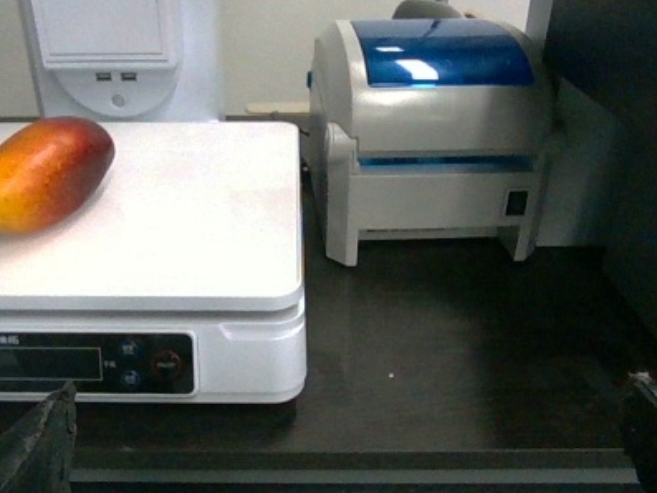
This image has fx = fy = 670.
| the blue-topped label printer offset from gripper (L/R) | 3.9 inches to the right |
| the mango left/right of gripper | left |
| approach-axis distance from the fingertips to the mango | 11.5 inches |
